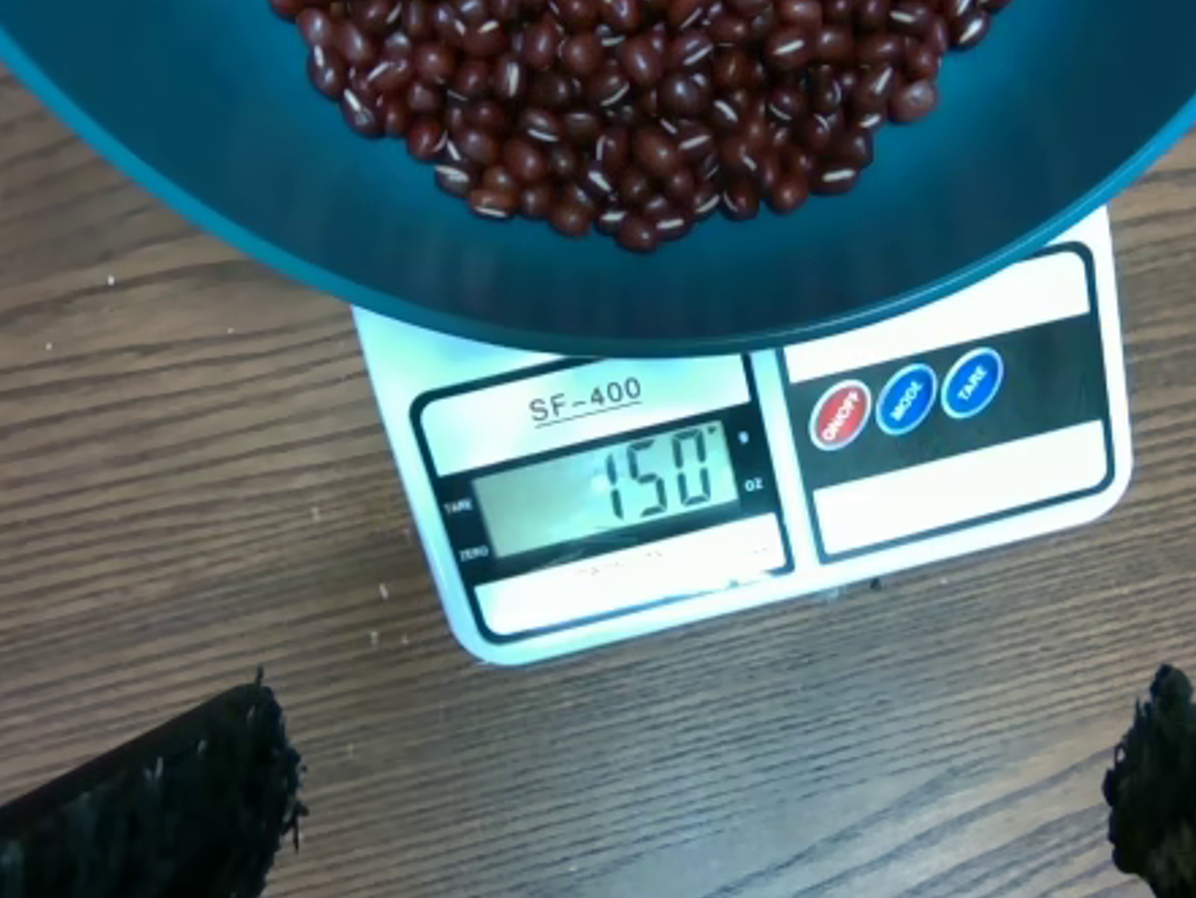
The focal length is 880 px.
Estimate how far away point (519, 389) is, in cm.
17.6
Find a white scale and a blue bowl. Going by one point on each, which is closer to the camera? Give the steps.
White scale: at (652, 495), depth: about 18.4 cm
Blue bowl: at (128, 23), depth: about 10.8 cm
Compare the depths: 10.8 < 18.4
Answer: blue bowl
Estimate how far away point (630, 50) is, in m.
0.138
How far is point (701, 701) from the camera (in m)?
0.207
